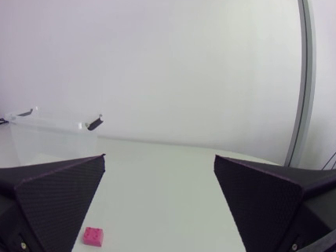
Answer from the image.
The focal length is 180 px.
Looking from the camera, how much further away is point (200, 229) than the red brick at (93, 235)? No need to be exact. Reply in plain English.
Depth-wise, point (200, 229) exceeds the red brick at (93, 235) by 3 inches.
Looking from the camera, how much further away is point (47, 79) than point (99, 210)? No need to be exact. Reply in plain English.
Depth-wise, point (47, 79) exceeds point (99, 210) by 16 inches.
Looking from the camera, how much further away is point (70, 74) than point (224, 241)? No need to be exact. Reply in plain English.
Depth-wise, point (70, 74) exceeds point (224, 241) by 19 inches.
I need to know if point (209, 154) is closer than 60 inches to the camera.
yes
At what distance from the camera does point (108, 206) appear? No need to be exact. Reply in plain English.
In camera coordinates, point (108, 206) has a depth of 14 inches.
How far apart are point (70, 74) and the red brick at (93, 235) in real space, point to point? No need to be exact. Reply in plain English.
The segment joining point (70, 74) and the red brick at (93, 235) has a length of 30 inches.
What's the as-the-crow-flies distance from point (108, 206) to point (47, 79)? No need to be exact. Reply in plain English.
In the real scene, point (108, 206) and point (47, 79) are separated by 30 inches, point to point.
